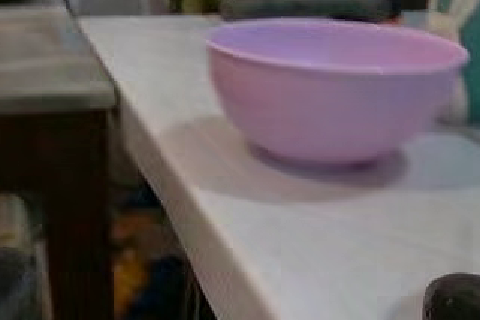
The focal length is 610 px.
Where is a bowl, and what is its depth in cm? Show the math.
Location: (323, 91)
Opposite edges: (219, 92), (450, 92)
Size in pixels = 450 - 219 = 231 px
Real size ~ 11.9 cm
Distance = focal length * real size / size in pixels = 610 * 11.9 / 231 = 31.4 cm
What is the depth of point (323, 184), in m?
0.318
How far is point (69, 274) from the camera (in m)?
0.581
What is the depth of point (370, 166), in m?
0.336
